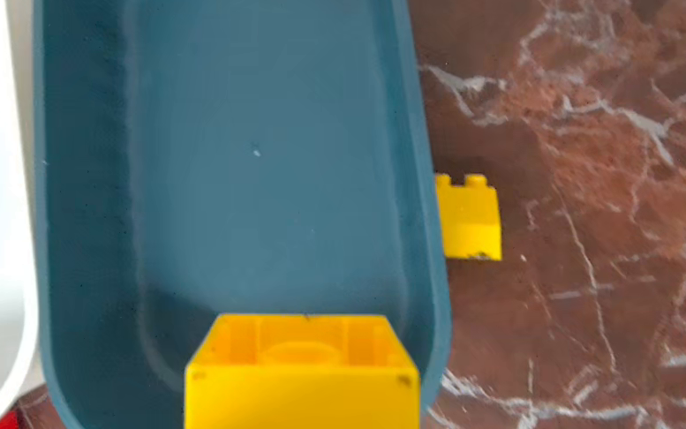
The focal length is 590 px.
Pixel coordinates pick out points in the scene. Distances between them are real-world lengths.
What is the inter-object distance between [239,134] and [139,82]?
0.06 meters

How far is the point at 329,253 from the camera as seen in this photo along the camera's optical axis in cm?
29.1

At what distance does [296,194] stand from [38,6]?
145 millimetres

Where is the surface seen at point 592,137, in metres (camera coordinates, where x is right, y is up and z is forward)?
(0.113, 0.035, 0.282)

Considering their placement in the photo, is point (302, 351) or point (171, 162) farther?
point (171, 162)

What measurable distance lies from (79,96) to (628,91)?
0.840 feet

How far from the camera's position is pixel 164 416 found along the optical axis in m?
0.27

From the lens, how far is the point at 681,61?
27.9cm

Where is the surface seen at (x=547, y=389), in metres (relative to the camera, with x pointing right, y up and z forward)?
(0.087, -0.069, 0.282)

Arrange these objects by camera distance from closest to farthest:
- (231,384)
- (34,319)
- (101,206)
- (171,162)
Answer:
(231,384) → (34,319) → (101,206) → (171,162)

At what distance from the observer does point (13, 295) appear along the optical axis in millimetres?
313

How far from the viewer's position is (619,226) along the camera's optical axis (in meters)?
0.28

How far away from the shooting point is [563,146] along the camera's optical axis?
284 millimetres

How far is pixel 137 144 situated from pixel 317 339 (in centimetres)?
24.0

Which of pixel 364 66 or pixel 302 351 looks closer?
pixel 302 351

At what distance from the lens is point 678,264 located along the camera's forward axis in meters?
0.28

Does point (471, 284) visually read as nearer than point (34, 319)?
No

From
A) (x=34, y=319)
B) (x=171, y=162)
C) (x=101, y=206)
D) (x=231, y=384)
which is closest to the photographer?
(x=231, y=384)

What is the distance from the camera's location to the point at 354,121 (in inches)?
11.49

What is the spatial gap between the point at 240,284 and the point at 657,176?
19.6 centimetres

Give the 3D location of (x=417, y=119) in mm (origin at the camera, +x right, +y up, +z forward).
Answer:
(27, 35, 226)

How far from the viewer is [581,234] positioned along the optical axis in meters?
0.28

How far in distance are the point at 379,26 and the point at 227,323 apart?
0.21m
